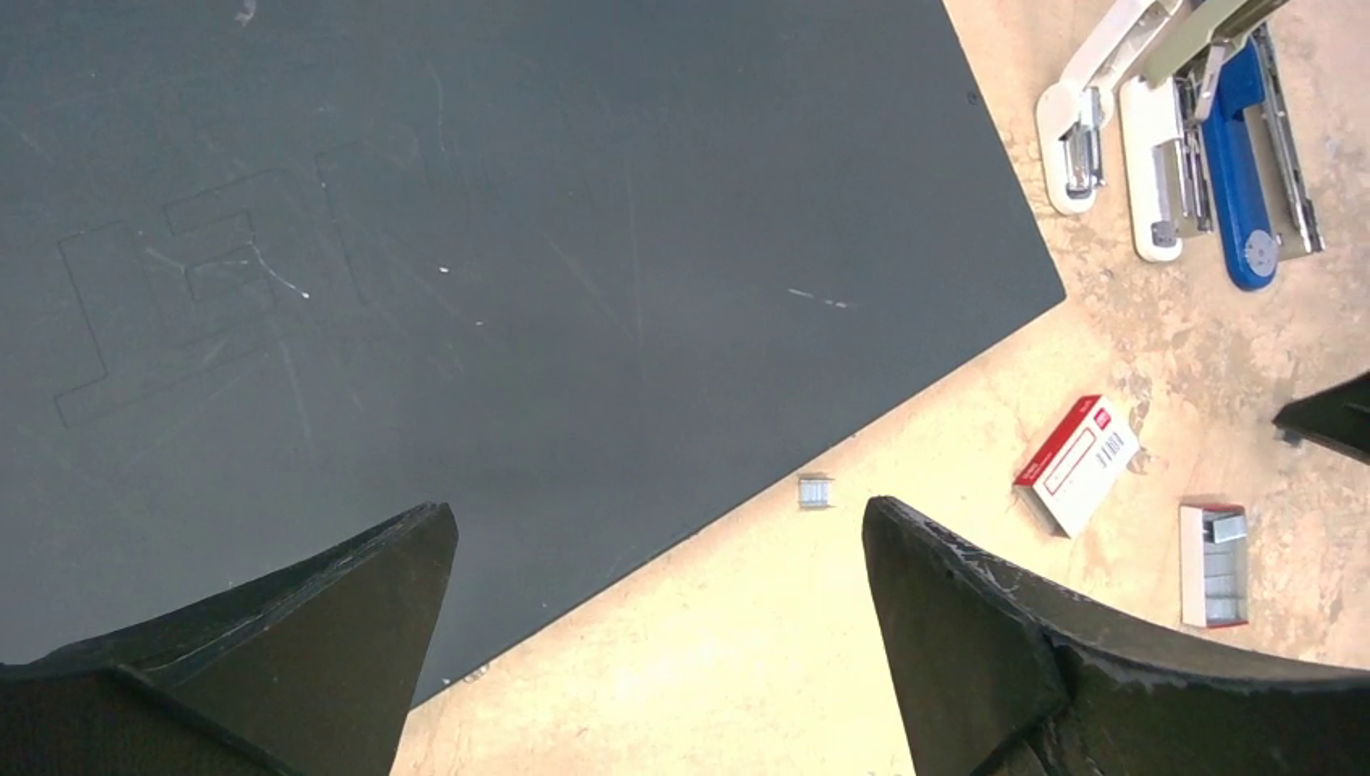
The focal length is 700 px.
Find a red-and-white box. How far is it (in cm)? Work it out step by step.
Location: (1068, 477)
Opposite edges: (1048, 436), (1110, 486)
Size in the image = √((1110 - 1048)² + (486 - 436)²) = 80 px
Real size ≈ 4.2 cm
Depth = focal length × real size / size in the image = 700 × 4.2 / 80 = 36.8 cm
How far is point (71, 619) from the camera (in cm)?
18.5
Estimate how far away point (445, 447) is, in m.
0.22
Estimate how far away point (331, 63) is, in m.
0.21
